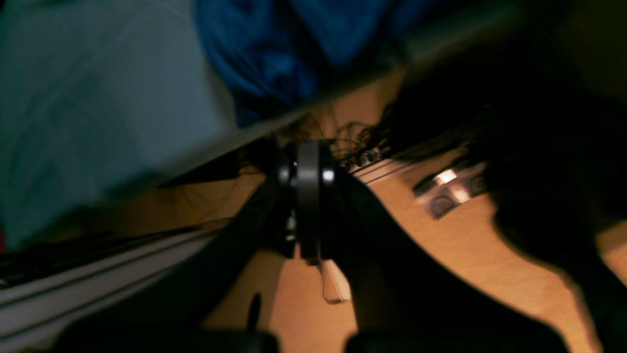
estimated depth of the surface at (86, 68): 34.9 cm
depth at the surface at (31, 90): 40.4 cm
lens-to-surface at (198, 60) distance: 27.9 cm
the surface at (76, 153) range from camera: 36.4 cm
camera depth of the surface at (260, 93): 22.1 cm
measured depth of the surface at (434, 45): 20.6 cm
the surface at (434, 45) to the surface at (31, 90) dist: 56.4 cm
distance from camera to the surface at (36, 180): 41.0 cm
